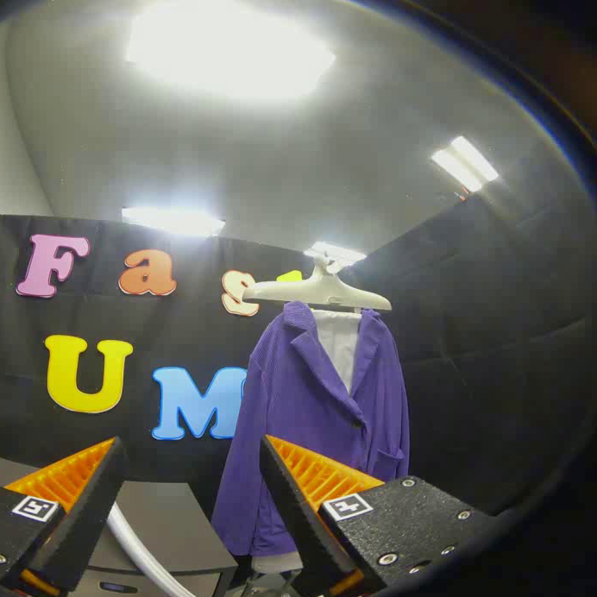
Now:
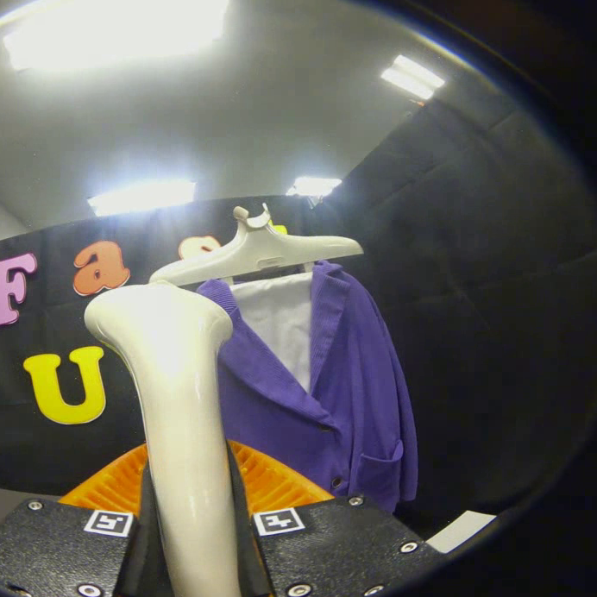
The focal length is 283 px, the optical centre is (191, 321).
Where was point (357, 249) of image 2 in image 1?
[388, 306]
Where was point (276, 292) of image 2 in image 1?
[338, 321]
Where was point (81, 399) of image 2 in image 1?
[96, 389]
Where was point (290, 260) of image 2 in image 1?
[347, 302]
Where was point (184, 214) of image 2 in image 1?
[231, 248]
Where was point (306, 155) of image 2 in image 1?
[333, 223]
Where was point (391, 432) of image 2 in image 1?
[395, 440]
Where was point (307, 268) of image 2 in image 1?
[356, 311]
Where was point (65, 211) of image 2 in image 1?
[105, 212]
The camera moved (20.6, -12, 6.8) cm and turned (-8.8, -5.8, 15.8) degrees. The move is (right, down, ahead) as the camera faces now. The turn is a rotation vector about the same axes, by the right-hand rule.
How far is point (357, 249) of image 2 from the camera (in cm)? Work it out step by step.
Match in image 1: (388, 306)
Lens distortion: too large to triangulate
Depth ~ 47.3 cm
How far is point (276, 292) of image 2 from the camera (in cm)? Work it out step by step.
Match in image 1: (338, 321)
Lens distortion: too large to triangulate
Depth ~ 43.3 cm
